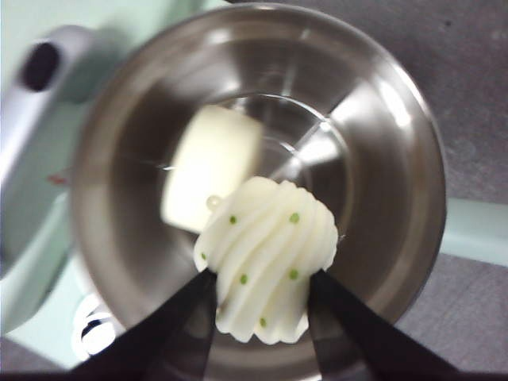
- For this frame, decide whether the end effector is aligned with the smooth bun at (210,167) to within 1.8 centimetres.
= nope
- What is the current distance between the fingertips and the ridged bun at (266,271)? Report lengths in centimeters.
= 2
- The smooth bun at (210,167) — depth? Report lengths in centimeters.
= 16
